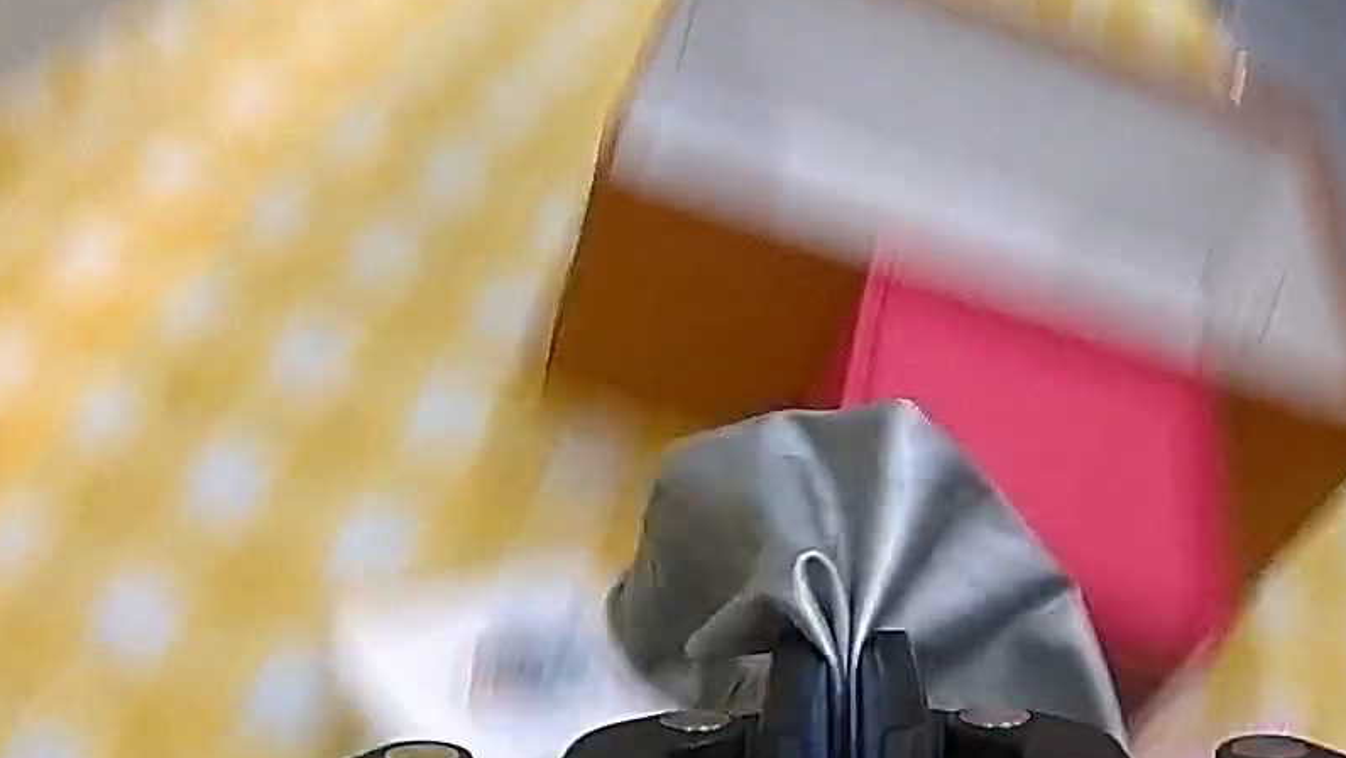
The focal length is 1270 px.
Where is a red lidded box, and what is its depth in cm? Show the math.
Pixel: (1037, 454)
Edges: (917, 279), (1231, 608)
Size in pixels = √((1231 − 917)² + (608 − 279)²) = 455 px
True size ≈ 13.1 cm
Distance = focal length × true size ÷ size in pixels = 1270 × 13.1 ÷ 455 = 36.6 cm
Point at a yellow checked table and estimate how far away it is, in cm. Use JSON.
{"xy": [58, 335], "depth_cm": 38.0}
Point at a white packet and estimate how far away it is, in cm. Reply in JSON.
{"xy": [497, 638], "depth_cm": 33.8}
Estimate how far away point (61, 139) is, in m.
0.44
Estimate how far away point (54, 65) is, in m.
0.47
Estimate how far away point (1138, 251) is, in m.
0.61
